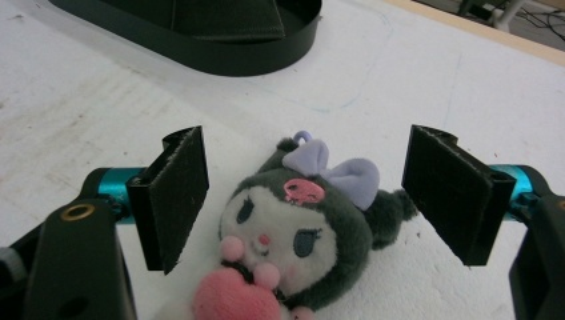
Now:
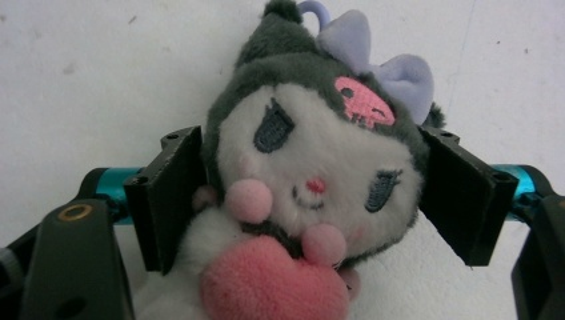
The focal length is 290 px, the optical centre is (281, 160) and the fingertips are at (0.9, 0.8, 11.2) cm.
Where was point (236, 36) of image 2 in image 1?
[262, 157]
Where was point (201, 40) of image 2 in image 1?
[238, 160]
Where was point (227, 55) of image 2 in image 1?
[253, 169]
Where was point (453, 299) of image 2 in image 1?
out of view
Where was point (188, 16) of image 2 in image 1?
[230, 145]
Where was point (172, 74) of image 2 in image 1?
[217, 183]
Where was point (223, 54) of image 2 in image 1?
[251, 169]
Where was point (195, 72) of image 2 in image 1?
[232, 182]
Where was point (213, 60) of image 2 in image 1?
[244, 173]
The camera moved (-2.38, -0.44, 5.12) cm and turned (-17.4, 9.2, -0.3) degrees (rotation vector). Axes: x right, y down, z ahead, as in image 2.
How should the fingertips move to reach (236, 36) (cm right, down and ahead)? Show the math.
Same point in image 1: (262, 157)
Lens distortion: small
With the camera's turn undone = (262, 157) rotated by (17.4, -9.2, 0.3) degrees = (212, 64)
Shift in y = 64 - 36 = 28 px
Pixels from centre = 64 - 160 = -96 px
Depth = (focal length * move down - pixels from centre * move ahead) / shift = (290 * (-0.44) - (-96) * 5.12) / 28 = (-127.6 - (-491.52)) / 28 = 363.92 / 28 = 13.0 cm
Right of the camera = (x - centre x) * depth / focal length = (236 - 281) * 13.0 / 290 = -2.0 cm
Down from the camera = (y - centre y) * depth / focal length = (36 - 160) * 13.0 / 290 = -5.6 cm
From the fingertips = (right, down, depth) - fingertips = (-2.0, -5.6, 13.0) - (0.9, 0.8, 11.2) = (-2.9, -6.4, 1.8) cm
Would closing now pinch that exact spot? no
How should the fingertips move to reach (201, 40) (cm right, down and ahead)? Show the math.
Same point in image 1: (238, 160)
Lens distortion: small
With the camera's turn undone = (238, 160) rotated by (17.4, -9.2, 0.3) degrees = (185, 67)
Shift in y = 67 - 40 = 27 px
Pixels from centre = 67 - 160 = -93 px
Depth = (focal length * move down - pixels from centre * move ahead) / shift = (290 * (-0.44) - (-93) * 5.12) / 27 = (-127.6 - (-476.16)) / 27 = 348.56 / 27 = 12.9 cm
Right of the camera = (x - centre x) * depth / focal length = (201 - 281) * 12.9 / 290 = -3.6 cm
Down from the camera = (y - centre y) * depth / focal length = (40 - 160) * 12.9 / 290 = -5.3 cm
From the fingertips = (right, down, depth) - fingertips = (-3.6, -5.3, 12.9) - (0.9, 0.8, 11.2) = (-4.5, -6.1, 1.7) cm
Would closing now pinch that exact spot? no
